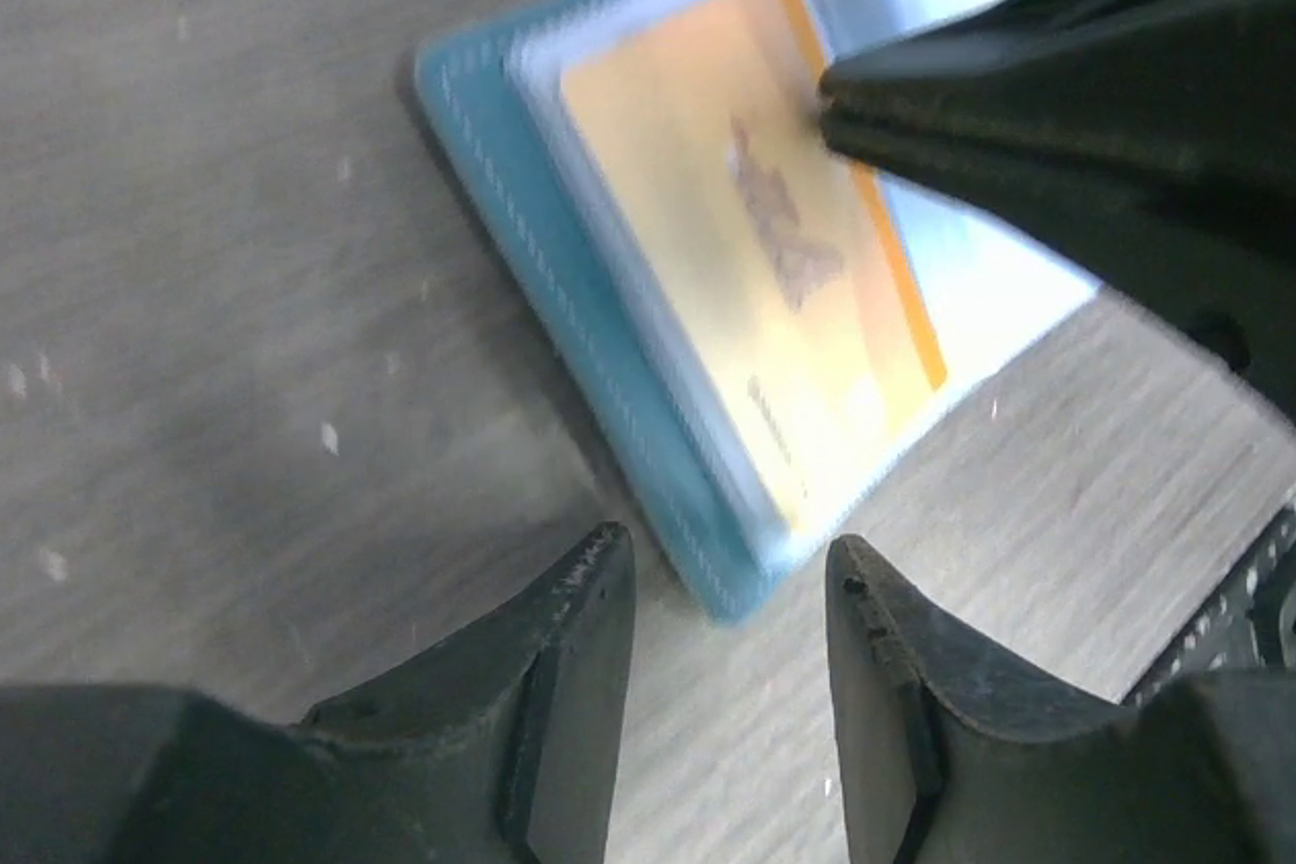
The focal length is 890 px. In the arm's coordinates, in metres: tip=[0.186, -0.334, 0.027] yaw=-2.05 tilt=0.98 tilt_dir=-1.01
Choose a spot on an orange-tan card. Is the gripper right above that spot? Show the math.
Orange-tan card: pixel (756, 220)
Going straight down, the gripper lands at: (716, 546)
Gap right in the image ≈ 0.005 m
Gap up in the image ≈ 0.054 m
Image right, in the arm's axes = (cos(yaw), sin(yaw)) = (cos(-2.05), sin(-2.05)) = (-0.461, -0.887)
Image up, in the arm's axes = (-sin(yaw), cos(yaw)) = (0.887, -0.461)
Move = gap right × image right + gap up × image up = 0.005 × (-0.461, -0.887) + 0.054 × (0.887, -0.461) = (0.046, -0.029) m
New position = tip + move = (0.186, -0.334) + (0.046, -0.029) = (0.232, -0.363) m
Distance to move = √(0.046² + (-0.029)²) = 0.054 m
Lined up (within 0.02 m)? 0.054 ≥ 0.02, so no
